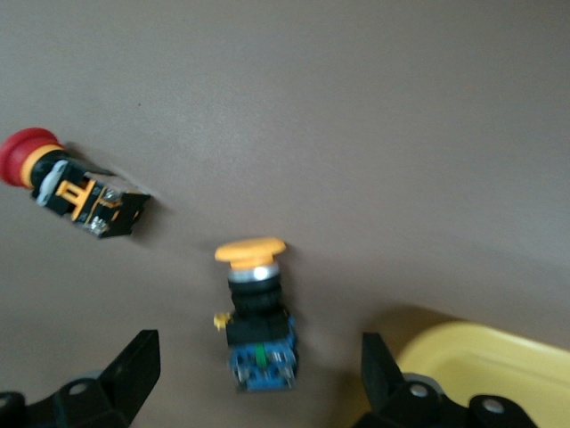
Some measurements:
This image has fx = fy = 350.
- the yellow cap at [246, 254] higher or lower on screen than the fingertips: higher
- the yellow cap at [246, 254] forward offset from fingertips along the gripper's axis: 1.8 cm
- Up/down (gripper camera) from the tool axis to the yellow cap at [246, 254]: up
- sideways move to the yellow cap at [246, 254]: 1.0 cm left
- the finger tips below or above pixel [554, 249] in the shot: below
